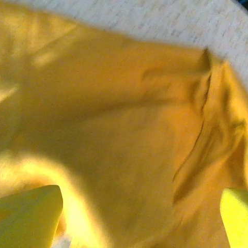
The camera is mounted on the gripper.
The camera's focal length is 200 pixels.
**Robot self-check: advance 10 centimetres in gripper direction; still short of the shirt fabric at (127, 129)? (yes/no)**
no

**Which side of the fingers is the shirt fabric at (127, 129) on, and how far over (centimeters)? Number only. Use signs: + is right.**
-1.0

